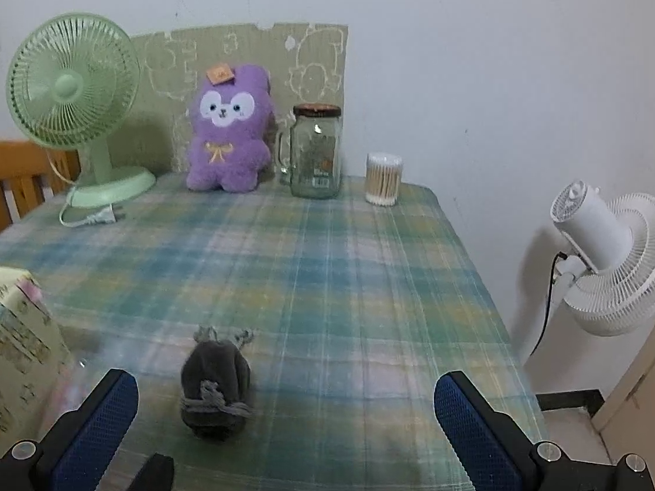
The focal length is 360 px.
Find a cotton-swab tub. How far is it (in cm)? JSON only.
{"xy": [383, 179], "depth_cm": 51.8}
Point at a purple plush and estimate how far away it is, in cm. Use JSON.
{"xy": [227, 132], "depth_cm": 53.1}
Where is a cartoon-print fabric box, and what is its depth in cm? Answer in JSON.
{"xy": [13, 343], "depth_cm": 17.3}
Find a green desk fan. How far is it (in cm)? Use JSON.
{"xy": [75, 103], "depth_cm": 41.9}
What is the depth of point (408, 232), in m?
0.461
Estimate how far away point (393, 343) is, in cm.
28.8
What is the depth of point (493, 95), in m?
0.515
